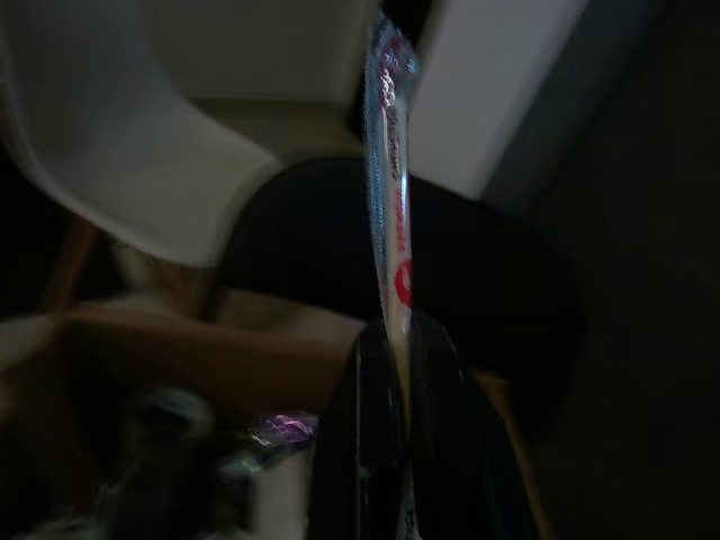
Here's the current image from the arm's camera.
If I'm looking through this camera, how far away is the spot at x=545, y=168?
510mm
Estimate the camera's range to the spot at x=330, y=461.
68mm
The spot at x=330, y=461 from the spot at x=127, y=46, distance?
1009mm
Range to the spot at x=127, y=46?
866mm
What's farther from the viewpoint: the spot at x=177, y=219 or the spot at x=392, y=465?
the spot at x=177, y=219
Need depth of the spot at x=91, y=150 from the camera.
836mm
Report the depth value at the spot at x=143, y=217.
797mm
